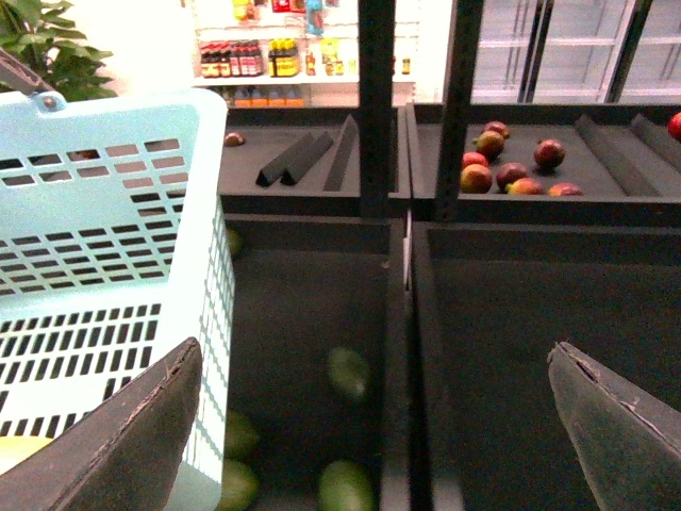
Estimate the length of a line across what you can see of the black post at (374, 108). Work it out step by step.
Real size ≈ 5.4 cm
Opposite edges: (360, 108), (391, 108)
Size in the image = 391 − 360 = 31 px
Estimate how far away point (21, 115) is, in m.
0.301
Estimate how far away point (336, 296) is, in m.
0.743
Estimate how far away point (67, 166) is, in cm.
32.5
